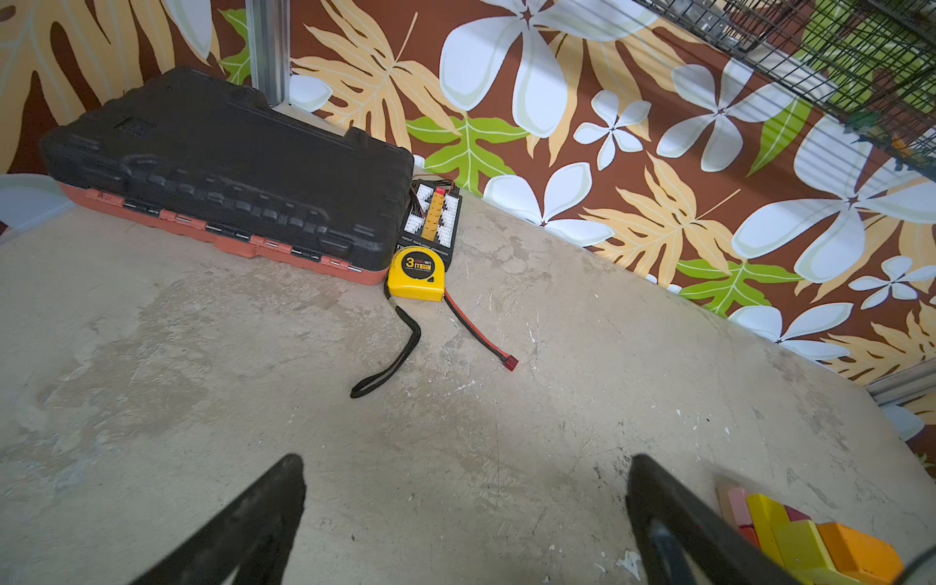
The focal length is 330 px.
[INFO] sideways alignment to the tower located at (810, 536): 26.9 centimeters to the right.
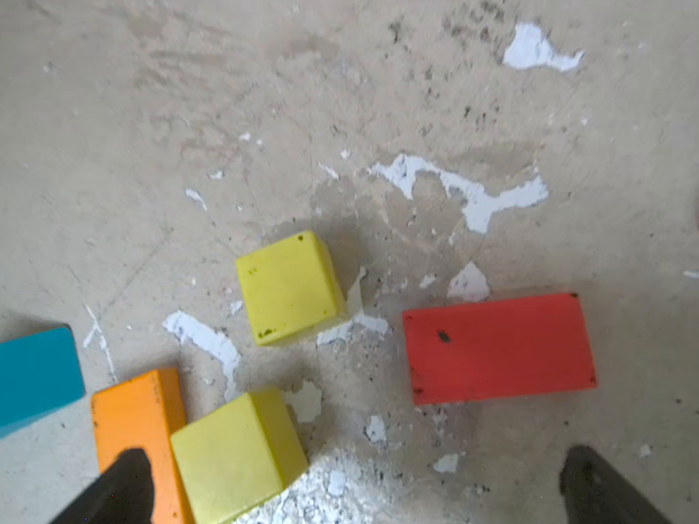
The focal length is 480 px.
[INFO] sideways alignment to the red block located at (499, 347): 5.0 centimeters to the right.
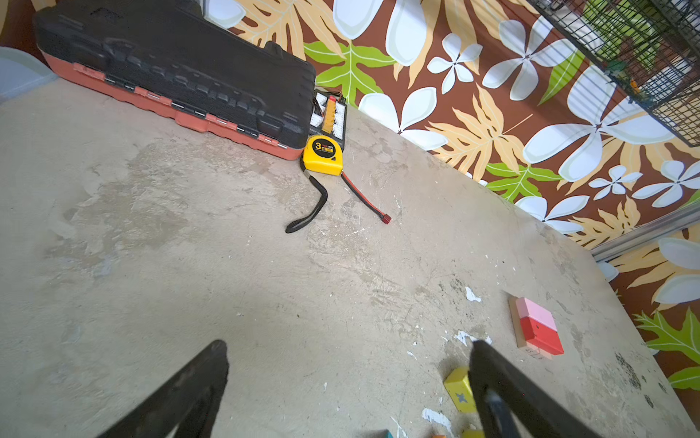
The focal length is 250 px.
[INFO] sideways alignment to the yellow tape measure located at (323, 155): 3.2 centimeters to the left.
